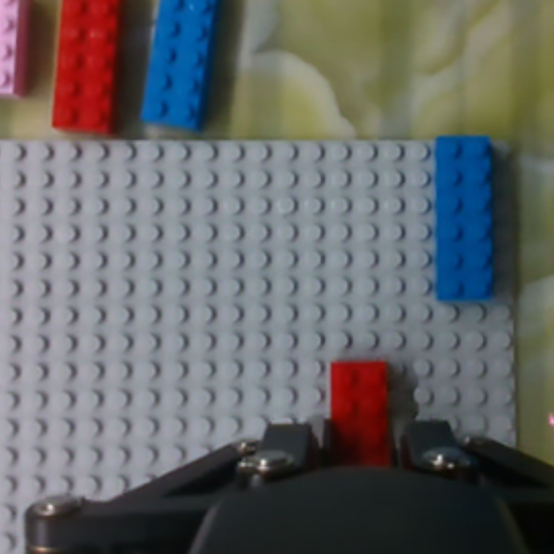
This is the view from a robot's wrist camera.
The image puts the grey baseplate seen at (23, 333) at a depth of 27 centimeters.
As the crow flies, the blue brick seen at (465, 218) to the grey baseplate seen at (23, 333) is 13 centimeters.
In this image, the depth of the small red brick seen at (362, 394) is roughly 26 centimeters.
